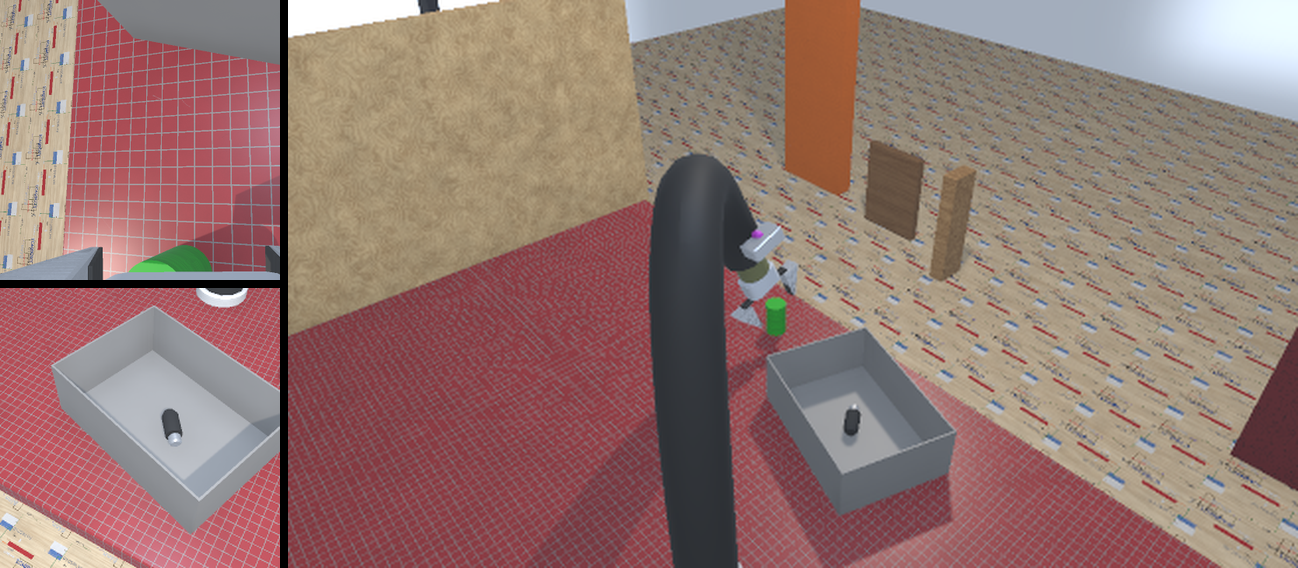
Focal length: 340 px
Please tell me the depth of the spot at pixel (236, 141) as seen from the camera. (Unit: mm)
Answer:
220 millimetres from the camera.
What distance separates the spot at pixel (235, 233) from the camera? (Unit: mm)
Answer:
It's roughly 211 millimetres from the lens.
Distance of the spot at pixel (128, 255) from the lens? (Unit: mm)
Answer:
Around 238 millimetres.
